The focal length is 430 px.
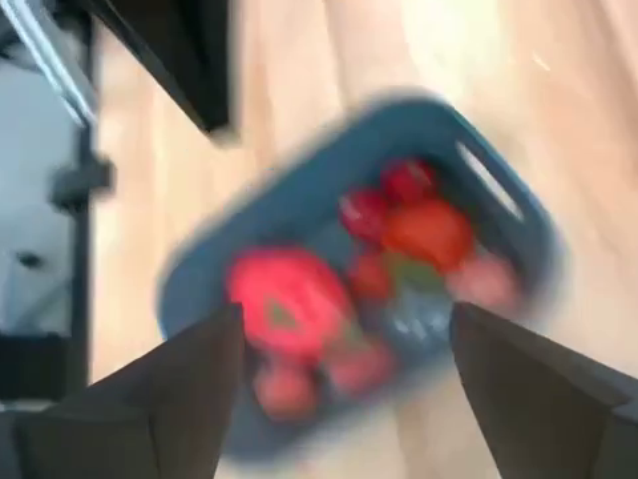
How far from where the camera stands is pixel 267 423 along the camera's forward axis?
0.663 ft

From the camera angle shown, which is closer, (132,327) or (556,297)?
(556,297)

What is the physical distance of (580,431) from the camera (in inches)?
2.50

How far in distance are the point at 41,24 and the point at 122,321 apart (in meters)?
0.225

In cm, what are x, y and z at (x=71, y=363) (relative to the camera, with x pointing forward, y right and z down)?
(28.1, -16.5, 8.3)

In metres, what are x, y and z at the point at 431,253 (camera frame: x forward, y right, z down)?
(0.182, 0.047, 0.006)

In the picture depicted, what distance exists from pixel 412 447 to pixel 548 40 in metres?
0.210

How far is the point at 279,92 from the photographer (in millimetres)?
273

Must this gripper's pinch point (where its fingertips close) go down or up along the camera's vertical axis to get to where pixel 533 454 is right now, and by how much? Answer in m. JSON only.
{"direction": "down", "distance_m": 0.018}

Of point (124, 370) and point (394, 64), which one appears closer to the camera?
point (124, 370)

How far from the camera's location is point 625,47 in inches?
8.06

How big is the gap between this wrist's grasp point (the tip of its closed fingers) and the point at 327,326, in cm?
7.6

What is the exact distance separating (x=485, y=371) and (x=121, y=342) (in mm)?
246

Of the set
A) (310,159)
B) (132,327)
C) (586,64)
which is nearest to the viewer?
(310,159)

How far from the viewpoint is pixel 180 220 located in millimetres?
278

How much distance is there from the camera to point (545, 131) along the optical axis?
20.9cm

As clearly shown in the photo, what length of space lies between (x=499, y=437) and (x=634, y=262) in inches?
5.55

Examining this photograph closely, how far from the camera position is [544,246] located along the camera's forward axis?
6.00 inches

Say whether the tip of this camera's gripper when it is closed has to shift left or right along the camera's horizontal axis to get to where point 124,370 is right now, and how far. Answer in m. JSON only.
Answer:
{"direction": "left", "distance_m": 0.040}

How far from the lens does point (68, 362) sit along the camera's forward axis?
282 mm

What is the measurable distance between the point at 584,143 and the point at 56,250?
1.687 meters

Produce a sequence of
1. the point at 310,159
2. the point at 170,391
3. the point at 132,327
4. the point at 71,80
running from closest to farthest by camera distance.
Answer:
the point at 170,391 → the point at 310,159 → the point at 132,327 → the point at 71,80

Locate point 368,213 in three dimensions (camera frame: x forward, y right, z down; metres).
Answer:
(0.208, 0.024, -0.012)

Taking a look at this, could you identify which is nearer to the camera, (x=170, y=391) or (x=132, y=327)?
(x=170, y=391)

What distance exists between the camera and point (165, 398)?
6.1 centimetres

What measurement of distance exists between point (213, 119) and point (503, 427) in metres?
0.126

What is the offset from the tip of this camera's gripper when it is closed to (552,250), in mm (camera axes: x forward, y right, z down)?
(39, 71, -16)
